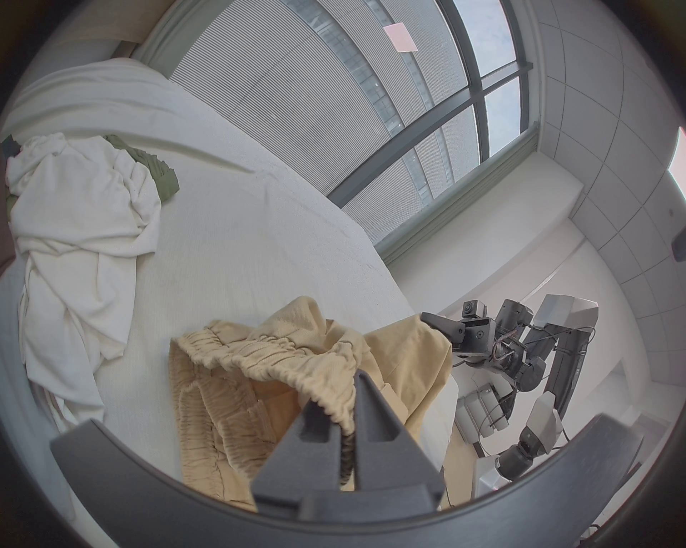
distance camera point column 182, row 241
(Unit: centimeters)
Somewhere near 19.2 centimeters.
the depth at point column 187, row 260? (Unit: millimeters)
Depth: 186 millimeters.
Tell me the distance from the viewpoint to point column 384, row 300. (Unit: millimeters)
740 millimeters.
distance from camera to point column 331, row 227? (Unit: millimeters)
About 799 millimeters.
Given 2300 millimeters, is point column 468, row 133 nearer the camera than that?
yes
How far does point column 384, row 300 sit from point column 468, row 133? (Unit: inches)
The distance is about 71.5 inches.
